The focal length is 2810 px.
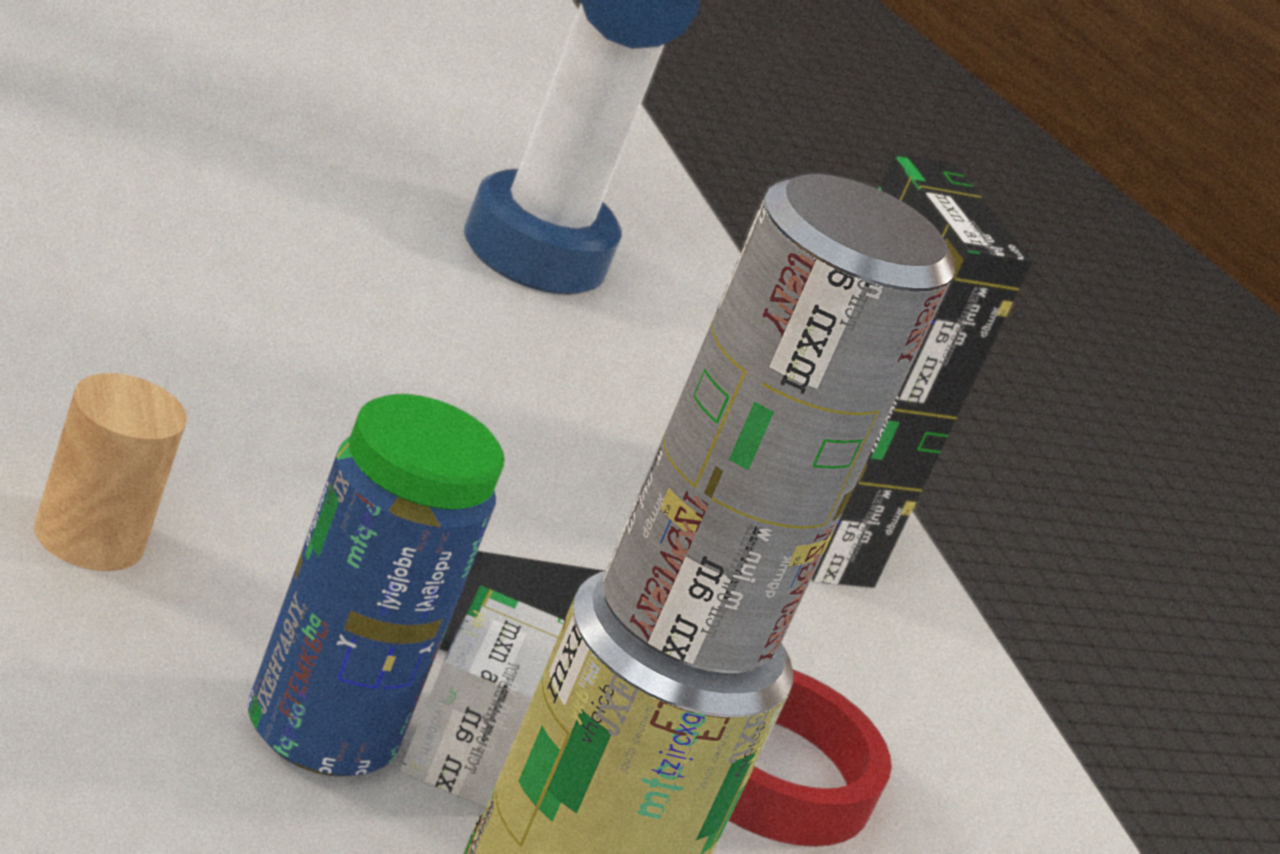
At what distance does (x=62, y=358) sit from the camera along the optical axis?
4.298ft

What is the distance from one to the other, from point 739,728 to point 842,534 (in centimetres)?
59.8

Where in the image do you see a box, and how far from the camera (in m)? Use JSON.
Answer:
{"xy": [481, 696], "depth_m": 1.113}

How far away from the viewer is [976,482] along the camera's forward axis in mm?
3095

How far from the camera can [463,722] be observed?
1.120 meters

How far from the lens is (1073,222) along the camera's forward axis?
385.5 cm

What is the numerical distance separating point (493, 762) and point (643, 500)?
382 millimetres

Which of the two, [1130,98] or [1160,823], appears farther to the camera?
[1130,98]

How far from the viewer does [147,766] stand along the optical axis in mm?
1084

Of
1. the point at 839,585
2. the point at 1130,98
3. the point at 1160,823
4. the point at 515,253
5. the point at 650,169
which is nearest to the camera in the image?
the point at 839,585

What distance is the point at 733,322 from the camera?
0.731 meters

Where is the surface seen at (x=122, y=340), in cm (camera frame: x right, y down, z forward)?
(-24.7, -4.1, 134.3)

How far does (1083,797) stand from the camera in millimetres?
1302

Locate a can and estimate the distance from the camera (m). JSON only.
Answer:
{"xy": [775, 422], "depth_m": 0.730}

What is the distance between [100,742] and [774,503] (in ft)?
1.426

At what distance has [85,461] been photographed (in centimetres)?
115.4

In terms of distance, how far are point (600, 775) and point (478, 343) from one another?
704mm

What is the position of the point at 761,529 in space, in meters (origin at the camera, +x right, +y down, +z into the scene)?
(0.032, 0.027, 0.745)
